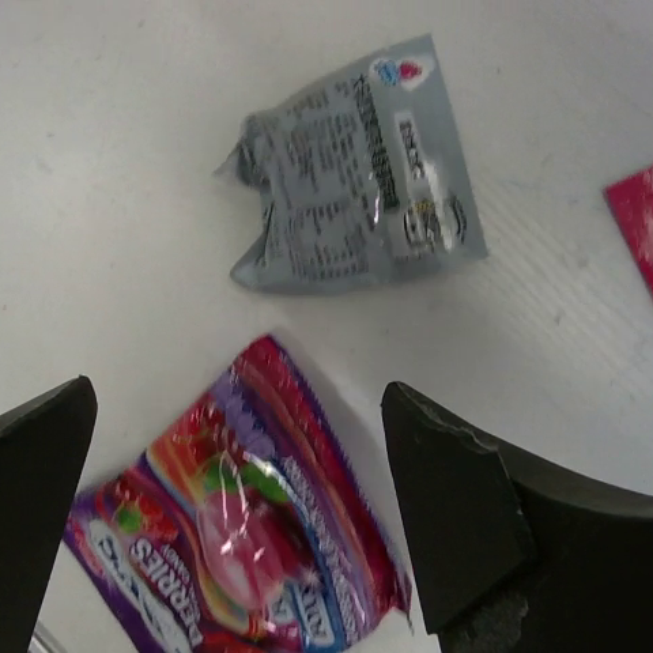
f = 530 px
Q: In image terms, is the loose silver-grey packet located at (361, 170) left of the end effector?
A: no
Q: Please report the left/right offset of the purple packet located at (233, 543) from the gripper.
A: left by 0.5 centimeters
Q: Along the approach direction, how far is the loose silver-grey packet located at (361, 170) past the fingertips?
A: 10.8 centimeters
